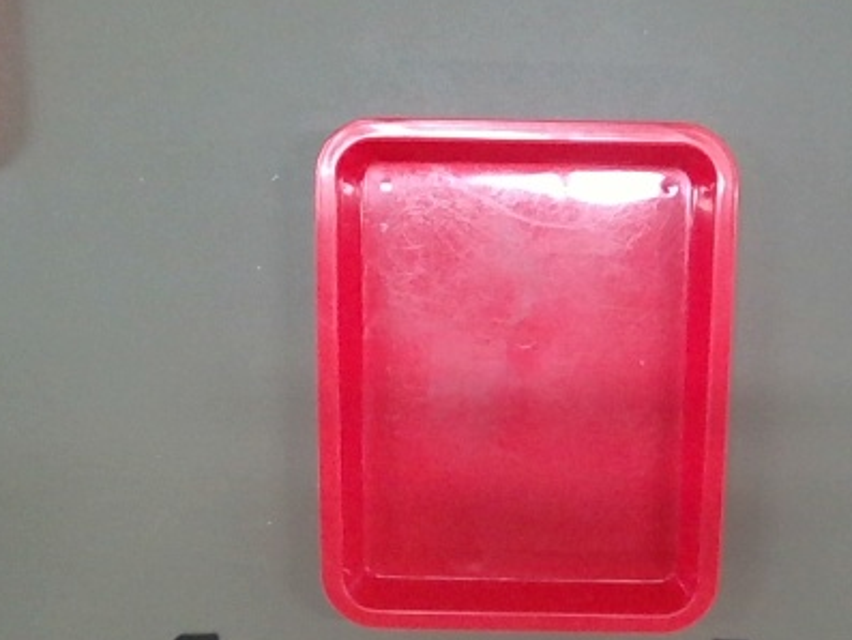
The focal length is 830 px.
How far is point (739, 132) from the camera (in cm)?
54.4
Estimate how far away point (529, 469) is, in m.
0.572
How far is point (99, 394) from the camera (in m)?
0.568
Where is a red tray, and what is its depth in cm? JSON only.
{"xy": [526, 278], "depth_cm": 55.5}
